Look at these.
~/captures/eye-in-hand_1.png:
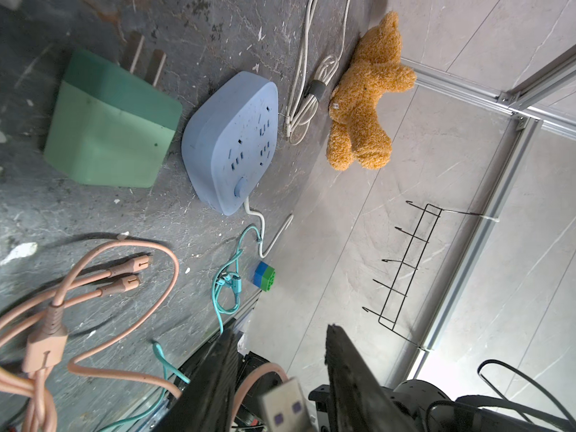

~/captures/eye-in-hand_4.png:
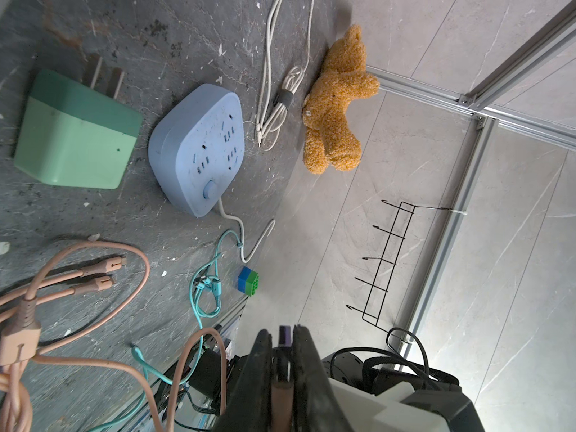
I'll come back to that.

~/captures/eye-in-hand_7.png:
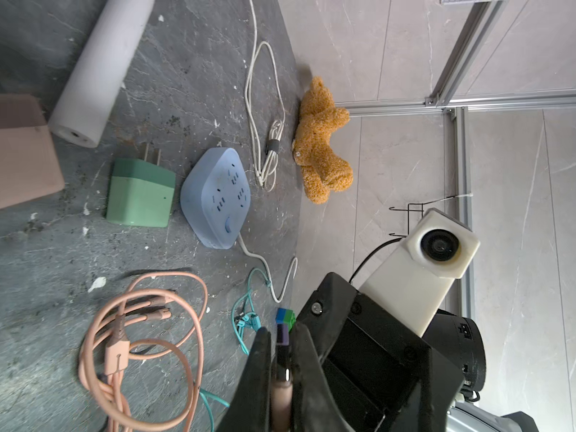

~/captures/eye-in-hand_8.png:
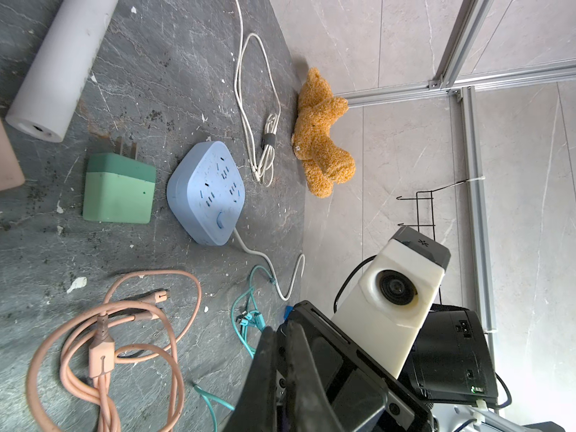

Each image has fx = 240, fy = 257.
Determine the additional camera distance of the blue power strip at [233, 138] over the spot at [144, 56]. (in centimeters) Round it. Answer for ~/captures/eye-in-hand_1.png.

5 cm.

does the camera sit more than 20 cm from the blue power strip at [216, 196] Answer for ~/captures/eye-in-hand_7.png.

Yes.

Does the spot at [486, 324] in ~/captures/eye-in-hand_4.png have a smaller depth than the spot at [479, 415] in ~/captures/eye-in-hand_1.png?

No.

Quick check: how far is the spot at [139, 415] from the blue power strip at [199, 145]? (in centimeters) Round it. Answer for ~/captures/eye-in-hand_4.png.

35 cm.

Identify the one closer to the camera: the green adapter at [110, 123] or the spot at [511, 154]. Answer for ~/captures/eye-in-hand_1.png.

The green adapter at [110, 123].

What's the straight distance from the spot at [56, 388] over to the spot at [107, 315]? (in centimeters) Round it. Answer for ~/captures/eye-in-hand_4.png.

6 cm.

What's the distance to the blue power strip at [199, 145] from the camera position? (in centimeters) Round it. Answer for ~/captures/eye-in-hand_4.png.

19 cm.

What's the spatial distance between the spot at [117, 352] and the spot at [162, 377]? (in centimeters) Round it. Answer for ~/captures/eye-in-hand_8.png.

7 cm.

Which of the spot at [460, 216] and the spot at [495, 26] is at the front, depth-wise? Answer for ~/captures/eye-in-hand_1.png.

The spot at [495, 26].

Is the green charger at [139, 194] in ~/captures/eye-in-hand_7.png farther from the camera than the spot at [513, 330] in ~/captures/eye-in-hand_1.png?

No.

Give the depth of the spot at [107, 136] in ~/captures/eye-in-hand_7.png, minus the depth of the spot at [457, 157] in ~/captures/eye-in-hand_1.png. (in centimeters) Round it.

-50 cm.

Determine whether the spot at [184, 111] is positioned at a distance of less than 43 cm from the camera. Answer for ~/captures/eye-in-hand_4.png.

Yes.

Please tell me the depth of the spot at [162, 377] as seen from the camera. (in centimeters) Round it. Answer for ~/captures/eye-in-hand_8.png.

24 cm.

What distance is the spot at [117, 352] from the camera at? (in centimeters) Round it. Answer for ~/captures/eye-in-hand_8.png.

20 cm.

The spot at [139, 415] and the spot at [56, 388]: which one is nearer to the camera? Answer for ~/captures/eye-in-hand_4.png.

The spot at [56, 388].

